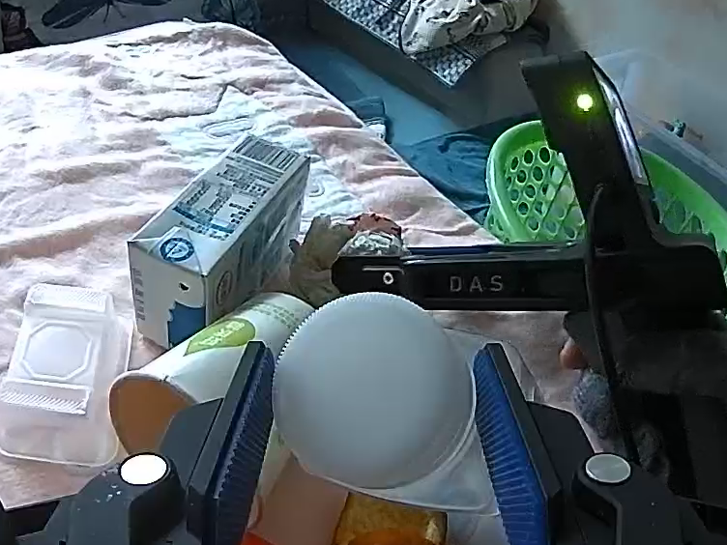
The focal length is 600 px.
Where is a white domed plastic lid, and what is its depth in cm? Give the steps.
Location: (373, 387)
Endpoints: (307, 319), (435, 471)
Size in the image = √((435 - 307)² + (471 - 319)²) = 199 px
Physical size ≈ 3.9 cm
Distance from the camera = focal length × physical size / size in the image = 600 × 3.9 / 199 = 11.8 cm
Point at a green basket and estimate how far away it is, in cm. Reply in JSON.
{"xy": [529, 186], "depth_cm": 54.2}
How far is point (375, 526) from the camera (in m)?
0.20
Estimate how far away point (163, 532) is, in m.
0.07
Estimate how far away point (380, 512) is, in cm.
20.7
